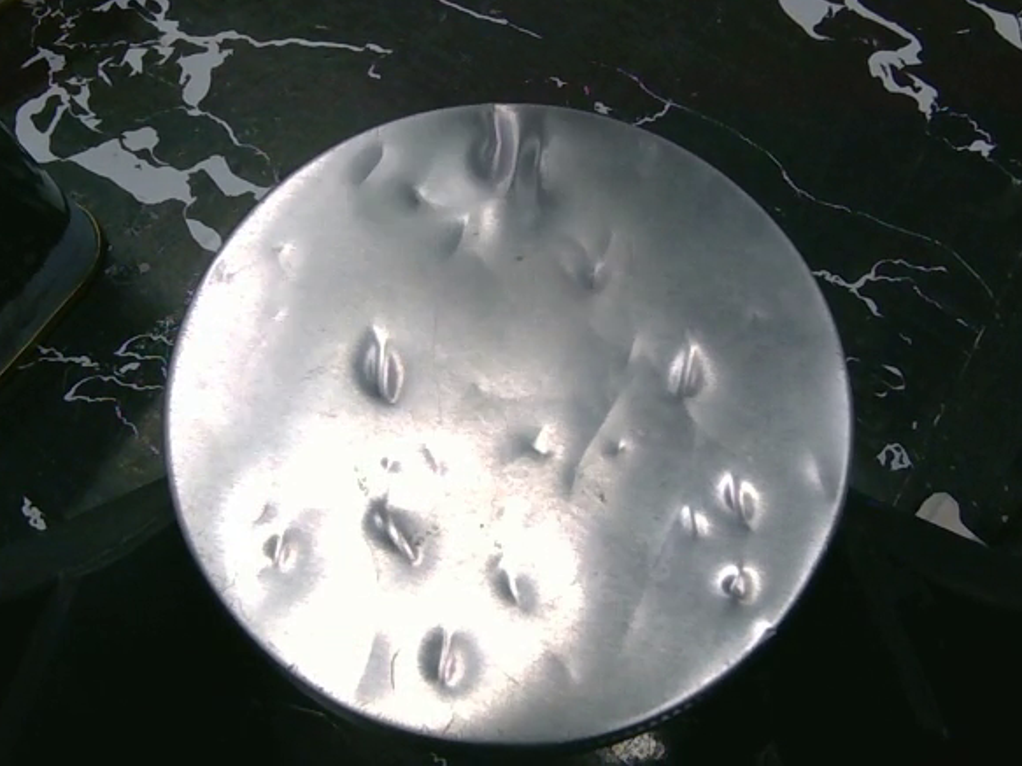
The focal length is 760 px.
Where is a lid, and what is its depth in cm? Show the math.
Position in the image: (511, 390)
Edge pixels: (169, 424), (849, 424)
Size in the image = 849 - 169 = 680 px
Actual size ≈ 7.8 cm
Distance from the camera = focal length × actual size / size in the image = 760 × 7.8 / 680 = 8.7 cm
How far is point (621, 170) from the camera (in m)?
0.100
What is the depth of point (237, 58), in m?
0.191
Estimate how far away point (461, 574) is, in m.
0.080
